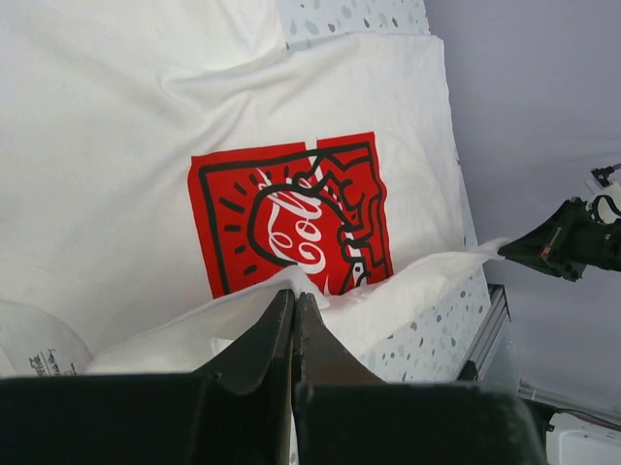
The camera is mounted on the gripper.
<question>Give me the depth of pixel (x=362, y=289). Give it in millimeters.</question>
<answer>About 445 millimeters.</answer>
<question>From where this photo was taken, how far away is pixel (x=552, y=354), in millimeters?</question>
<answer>Approximately 802 millimeters.</answer>
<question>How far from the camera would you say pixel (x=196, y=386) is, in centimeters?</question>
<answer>It's 3.4 centimeters away.</answer>
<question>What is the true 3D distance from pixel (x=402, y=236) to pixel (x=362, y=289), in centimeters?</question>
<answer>My estimate is 11.2 centimeters.</answer>
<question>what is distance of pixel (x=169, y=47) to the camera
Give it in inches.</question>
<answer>I'd say 11.0 inches.</answer>
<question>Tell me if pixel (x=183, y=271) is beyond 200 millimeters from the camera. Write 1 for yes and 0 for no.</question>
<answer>1</answer>
